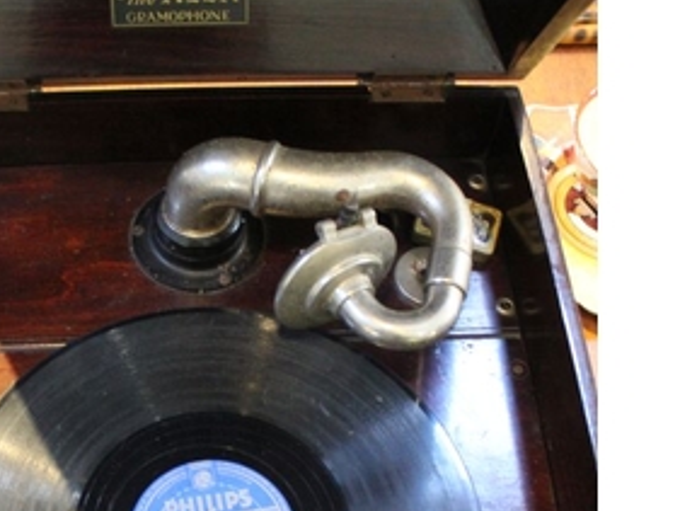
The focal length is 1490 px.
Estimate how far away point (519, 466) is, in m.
0.745
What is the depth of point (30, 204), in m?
0.820
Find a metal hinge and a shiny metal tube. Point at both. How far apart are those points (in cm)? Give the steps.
Metal hinge: at (410, 88), depth ≈ 79.8 cm
Shiny metal tube: at (325, 197), depth ≈ 73.3 cm
Offset across the image ≈ 8.4 cm
Depth offset = 79.8 − 73.3 = 6.5 cm
Distance = √(offset across the image² + depth offset²) = √(8.4² + 6.5²) = 10.6 cm
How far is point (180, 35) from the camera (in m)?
0.800
